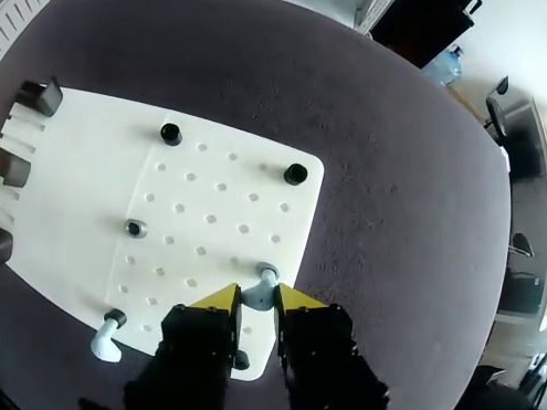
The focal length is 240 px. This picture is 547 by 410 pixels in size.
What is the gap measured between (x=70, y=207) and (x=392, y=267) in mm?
242

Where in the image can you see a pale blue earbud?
(258,294)

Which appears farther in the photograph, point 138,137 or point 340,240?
point 340,240

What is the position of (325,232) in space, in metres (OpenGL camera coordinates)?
(0.035, -0.019, -0.155)

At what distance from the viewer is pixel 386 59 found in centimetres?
20.1

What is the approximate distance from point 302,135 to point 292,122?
12mm

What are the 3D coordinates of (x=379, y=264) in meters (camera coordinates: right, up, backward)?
(0.081, -0.046, -0.162)

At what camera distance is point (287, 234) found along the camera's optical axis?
0.472 feet

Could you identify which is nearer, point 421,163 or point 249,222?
point 249,222

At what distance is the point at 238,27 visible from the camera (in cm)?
16.6

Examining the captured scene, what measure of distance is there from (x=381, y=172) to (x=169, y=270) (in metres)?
0.169

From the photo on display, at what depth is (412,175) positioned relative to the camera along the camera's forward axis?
0.181 meters

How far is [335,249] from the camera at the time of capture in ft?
0.509

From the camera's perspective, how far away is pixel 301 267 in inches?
5.84

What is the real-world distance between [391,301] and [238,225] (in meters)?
0.136

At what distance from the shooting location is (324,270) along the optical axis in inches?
5.97

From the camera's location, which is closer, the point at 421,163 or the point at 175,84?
the point at 175,84

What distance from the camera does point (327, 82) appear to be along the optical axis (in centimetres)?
17.5
